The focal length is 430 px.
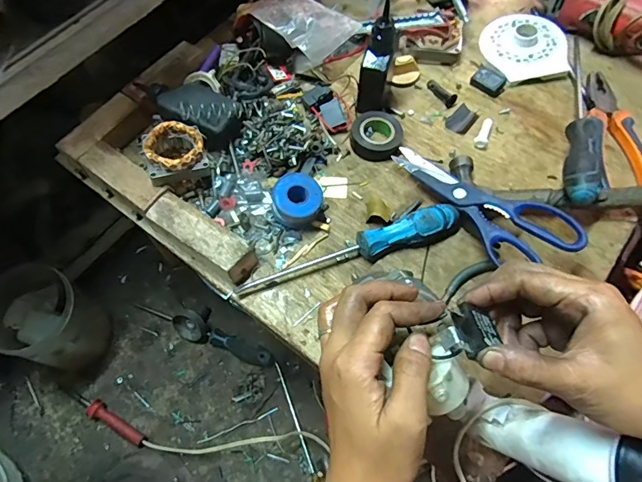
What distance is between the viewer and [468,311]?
0.29 metres

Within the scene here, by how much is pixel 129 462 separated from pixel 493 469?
545 mm

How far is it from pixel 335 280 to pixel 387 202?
0.378 feet

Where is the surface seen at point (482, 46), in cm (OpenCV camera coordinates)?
(22.0, -26.7, 61.5)

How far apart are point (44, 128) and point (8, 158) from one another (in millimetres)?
79

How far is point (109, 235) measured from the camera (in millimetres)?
826

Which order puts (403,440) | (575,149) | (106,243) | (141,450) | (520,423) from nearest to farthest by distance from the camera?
(403,440) → (520,423) → (575,149) → (141,450) → (106,243)

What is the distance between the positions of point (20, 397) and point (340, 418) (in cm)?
71.2

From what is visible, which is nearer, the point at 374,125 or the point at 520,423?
the point at 520,423

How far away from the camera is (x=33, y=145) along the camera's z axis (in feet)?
2.35

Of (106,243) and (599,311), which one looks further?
(106,243)

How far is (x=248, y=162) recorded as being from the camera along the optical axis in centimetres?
53.2

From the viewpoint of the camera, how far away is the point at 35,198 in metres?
0.73

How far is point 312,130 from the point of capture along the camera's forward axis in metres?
0.56

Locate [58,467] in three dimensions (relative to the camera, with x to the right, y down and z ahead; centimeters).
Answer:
(-42.2, 36.3, 66.6)

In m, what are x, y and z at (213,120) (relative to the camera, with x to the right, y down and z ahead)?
(-0.129, -0.144, 0.511)

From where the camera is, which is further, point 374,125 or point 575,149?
point 374,125

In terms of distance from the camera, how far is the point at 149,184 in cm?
47.9

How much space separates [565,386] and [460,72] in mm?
470

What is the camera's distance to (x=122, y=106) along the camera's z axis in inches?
20.79

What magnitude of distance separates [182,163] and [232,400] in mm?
434

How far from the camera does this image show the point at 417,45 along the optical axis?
0.59 metres

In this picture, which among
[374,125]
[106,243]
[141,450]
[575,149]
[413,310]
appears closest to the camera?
[413,310]
